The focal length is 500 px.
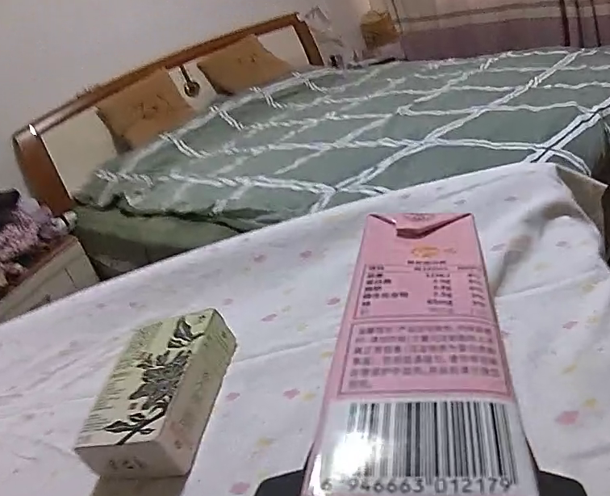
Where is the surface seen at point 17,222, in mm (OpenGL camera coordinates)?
(-1265, 150, -1897)

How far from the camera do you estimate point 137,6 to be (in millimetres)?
2416

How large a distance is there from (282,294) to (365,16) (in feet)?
11.661

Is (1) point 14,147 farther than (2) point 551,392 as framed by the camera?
Yes

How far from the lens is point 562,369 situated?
222mm

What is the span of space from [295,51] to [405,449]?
3242 mm

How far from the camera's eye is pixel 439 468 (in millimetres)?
76

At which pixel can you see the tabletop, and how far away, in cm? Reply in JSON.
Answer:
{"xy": [585, 367], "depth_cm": 21.6}

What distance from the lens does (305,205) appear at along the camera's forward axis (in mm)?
1056

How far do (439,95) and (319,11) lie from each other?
1.837 metres

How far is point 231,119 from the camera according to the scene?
2.290 meters

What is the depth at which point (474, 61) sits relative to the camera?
210.4 centimetres

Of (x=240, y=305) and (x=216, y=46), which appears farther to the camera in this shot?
(x=216, y=46)

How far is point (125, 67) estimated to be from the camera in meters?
2.442

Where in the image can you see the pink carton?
(419, 367)

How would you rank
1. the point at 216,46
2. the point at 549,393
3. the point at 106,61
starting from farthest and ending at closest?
the point at 216,46 → the point at 106,61 → the point at 549,393

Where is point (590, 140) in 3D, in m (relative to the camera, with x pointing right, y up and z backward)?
(0.622, 0.263, -0.966)

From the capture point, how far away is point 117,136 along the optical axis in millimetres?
2327

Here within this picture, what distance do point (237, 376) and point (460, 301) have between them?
0.731 ft
